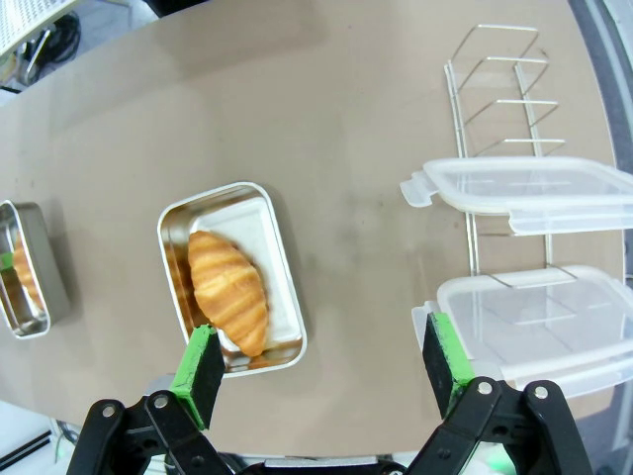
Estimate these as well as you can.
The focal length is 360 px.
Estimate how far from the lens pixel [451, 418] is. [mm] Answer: Approx. 77 mm
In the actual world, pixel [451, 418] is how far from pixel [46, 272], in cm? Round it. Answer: Approx. 49 cm
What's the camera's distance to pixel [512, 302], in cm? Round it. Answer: Approx. 29 cm
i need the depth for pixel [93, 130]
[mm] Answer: Approx. 418 mm
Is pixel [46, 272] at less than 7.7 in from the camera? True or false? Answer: False
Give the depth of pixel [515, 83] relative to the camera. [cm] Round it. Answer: Approx. 33 cm
